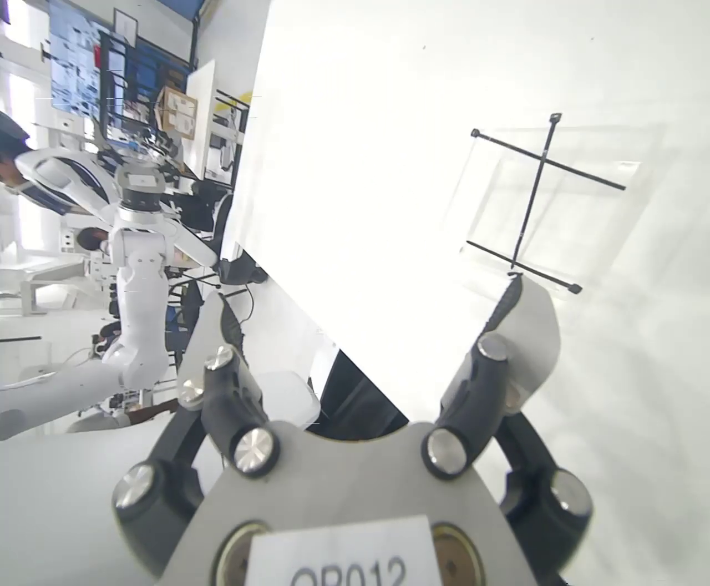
Question: Could you estimate how far the point at <659, 254> is from the camera, in centimeters?
Answer: Approximately 14.3 centimeters.

Question: Could you estimate how far the point at <123, 350> is from the camera, in centimeters?
Answer: Approximately 58.8 centimeters.

Question: Could you estimate how far the point at <302, 228> is from the camera, in centimeters?
Answer: Approximately 45.0 centimeters.

